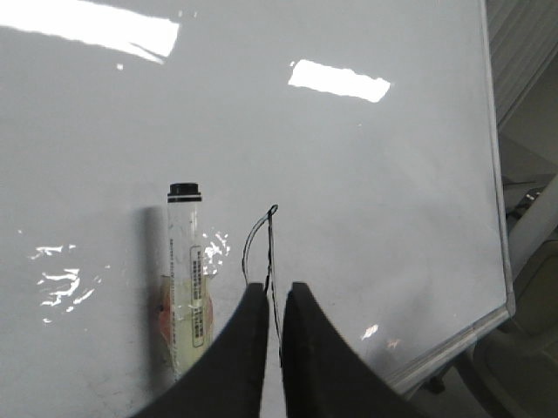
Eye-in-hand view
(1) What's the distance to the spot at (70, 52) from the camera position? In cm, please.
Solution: 18.8
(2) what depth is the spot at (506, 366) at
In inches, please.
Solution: 44.0
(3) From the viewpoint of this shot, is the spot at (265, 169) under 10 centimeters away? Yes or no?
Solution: no
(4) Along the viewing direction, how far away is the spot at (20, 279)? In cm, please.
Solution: 16.9
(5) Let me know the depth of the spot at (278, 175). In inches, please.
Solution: 11.0
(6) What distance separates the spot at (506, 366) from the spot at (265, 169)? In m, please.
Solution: 1.134
